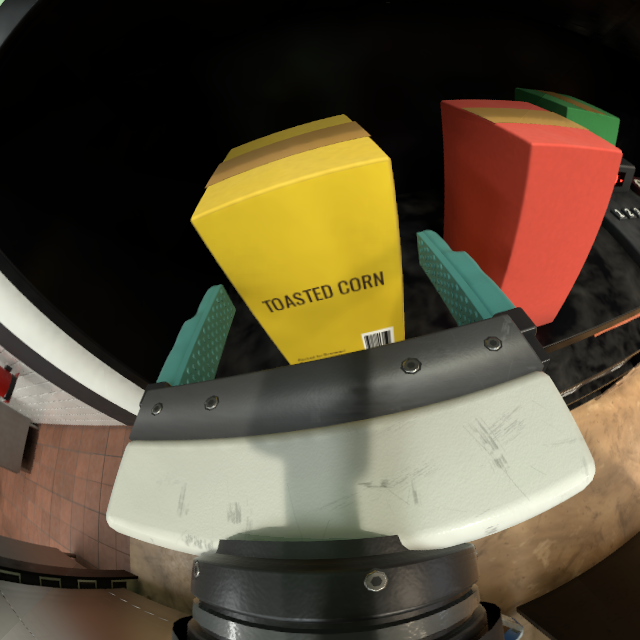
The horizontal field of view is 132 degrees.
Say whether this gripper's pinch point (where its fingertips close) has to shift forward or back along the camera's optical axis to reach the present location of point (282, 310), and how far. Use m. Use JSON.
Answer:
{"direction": "forward", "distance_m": 0.029}

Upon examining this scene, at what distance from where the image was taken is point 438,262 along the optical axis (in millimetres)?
113

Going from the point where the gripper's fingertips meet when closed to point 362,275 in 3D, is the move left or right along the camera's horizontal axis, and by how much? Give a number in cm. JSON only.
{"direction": "right", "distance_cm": 2.5}

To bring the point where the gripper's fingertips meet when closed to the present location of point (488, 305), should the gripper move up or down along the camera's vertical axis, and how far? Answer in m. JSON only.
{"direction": "down", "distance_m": 0.021}

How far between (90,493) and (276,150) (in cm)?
217.1

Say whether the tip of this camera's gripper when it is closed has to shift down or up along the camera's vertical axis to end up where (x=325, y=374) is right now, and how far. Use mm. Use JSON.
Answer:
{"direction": "down", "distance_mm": 39}

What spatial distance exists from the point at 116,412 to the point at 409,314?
1.613 m

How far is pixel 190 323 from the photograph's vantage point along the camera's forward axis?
12.7cm

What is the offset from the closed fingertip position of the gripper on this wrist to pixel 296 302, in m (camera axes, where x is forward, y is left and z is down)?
(0.024, 0.015, 0.015)

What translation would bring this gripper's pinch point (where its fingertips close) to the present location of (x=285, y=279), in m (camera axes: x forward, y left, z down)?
(0.008, 0.020, 0.003)

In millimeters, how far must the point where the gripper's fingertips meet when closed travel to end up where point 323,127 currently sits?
108

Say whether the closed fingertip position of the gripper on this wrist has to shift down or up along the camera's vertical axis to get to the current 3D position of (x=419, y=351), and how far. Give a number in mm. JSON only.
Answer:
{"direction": "down", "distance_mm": 34}

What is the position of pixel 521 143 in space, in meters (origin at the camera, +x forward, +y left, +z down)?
(0.102, -0.110, -0.097)

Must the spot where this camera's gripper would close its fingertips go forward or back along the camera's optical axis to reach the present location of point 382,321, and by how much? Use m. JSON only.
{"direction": "forward", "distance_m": 0.048}

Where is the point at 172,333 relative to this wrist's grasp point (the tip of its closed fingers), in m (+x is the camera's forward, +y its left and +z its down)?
(0.098, 0.146, 0.040)

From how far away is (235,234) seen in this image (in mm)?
131

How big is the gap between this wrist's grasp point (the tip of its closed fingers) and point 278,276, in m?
0.024

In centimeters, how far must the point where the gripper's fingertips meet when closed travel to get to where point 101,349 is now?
16.7

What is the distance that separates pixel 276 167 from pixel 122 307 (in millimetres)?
165

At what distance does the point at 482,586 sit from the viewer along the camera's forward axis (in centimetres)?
55.1
